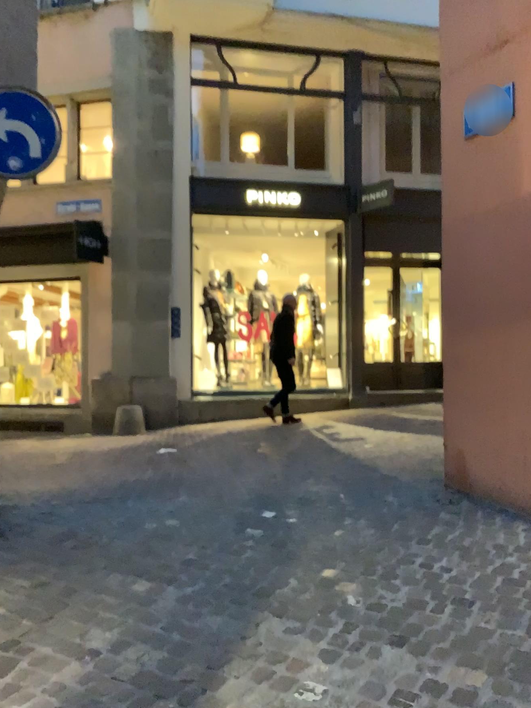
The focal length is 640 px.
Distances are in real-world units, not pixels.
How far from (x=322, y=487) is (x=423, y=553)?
1460 millimetres

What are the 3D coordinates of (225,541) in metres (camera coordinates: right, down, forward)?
(-0.22, 1.04, 3.59)

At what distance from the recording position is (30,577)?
127 inches

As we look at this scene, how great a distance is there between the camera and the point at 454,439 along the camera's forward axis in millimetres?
4424

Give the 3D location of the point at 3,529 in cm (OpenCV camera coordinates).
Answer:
(-158, 106, 386)

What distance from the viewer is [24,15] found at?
13.9 feet

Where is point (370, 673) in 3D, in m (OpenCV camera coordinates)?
(0.36, 1.11, 2.26)

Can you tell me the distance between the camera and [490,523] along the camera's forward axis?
375 cm

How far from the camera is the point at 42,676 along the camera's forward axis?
2398mm

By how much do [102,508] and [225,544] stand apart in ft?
3.61

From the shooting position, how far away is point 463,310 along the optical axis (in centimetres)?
430

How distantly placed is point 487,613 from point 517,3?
3414 mm

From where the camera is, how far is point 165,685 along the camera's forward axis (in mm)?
2268

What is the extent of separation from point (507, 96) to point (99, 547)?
3562mm

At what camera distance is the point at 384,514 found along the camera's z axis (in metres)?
4.03

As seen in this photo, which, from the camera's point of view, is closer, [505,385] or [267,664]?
[267,664]

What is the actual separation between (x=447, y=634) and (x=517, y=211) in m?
2.42

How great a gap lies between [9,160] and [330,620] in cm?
307

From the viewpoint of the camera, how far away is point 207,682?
2.27m
